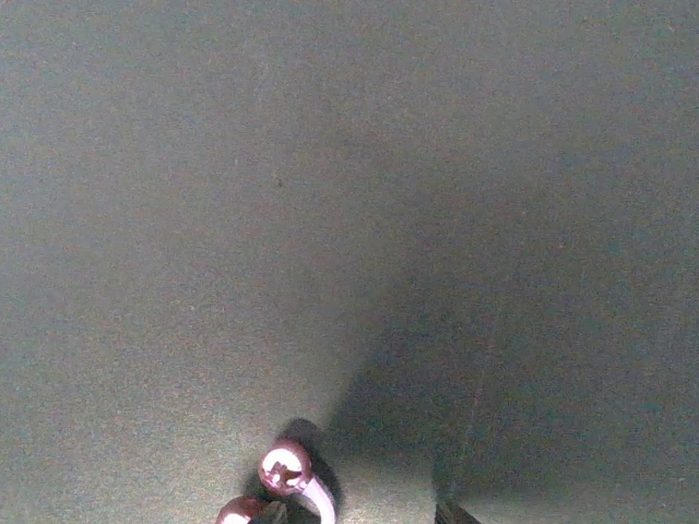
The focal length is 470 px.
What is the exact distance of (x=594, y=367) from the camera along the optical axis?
0.11 meters

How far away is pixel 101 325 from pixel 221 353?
39mm

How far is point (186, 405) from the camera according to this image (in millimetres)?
130

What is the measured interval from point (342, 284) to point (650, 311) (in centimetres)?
7.3

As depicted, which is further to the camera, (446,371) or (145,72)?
(145,72)

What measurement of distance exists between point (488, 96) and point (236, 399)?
10.2 centimetres

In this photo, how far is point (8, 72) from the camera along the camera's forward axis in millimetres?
149

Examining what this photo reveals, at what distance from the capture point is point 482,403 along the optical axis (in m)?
0.11

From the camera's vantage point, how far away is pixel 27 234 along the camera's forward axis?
0.14 meters

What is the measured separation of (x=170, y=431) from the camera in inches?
5.14

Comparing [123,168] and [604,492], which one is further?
[123,168]

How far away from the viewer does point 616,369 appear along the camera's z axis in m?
0.11

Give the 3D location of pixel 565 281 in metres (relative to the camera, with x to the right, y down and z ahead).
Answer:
(0.051, 0.005, 0.112)

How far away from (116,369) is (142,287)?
2.5 centimetres

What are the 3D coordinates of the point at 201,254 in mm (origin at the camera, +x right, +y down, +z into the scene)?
(-41, -2, 132)

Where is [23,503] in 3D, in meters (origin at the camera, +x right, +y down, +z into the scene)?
(-0.097, 0.072, 0.139)

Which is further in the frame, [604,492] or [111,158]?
[111,158]

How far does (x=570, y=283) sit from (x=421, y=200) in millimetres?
41

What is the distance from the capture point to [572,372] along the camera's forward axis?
111 mm

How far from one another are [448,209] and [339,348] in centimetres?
4.5

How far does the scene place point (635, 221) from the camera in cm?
11.0
